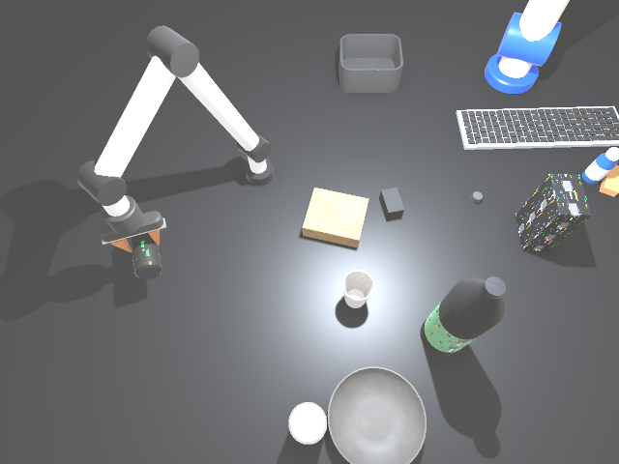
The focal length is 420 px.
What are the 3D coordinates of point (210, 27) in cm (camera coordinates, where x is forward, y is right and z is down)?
(136.0, -32.3, -66.7)

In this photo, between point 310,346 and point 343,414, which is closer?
point 343,414

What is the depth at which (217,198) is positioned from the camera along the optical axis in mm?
1062

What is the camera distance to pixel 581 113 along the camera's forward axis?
114.0 centimetres

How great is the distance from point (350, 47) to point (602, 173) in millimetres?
752

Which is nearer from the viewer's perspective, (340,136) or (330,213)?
(330,213)

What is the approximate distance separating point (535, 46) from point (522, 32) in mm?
50

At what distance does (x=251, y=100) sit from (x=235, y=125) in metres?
0.398

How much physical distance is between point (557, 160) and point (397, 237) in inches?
19.29

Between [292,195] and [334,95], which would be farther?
[334,95]

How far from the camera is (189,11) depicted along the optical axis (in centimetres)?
140.1

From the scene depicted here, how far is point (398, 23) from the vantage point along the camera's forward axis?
4.425 feet

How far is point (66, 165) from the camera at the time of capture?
3.673 feet

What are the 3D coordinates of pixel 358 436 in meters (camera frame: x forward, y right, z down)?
(0.805, 0.094, 0.394)

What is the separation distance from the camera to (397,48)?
1216 millimetres

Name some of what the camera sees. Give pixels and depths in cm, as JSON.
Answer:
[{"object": "bottle", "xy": [601, 166], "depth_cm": 100.3}, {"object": "box", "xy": [552, 212], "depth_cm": 85.0}, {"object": "block", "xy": [391, 204], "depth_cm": 99.7}, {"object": "bowl", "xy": [376, 418], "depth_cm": 81.9}]

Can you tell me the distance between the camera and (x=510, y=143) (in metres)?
1.103

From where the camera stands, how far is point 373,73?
1152mm
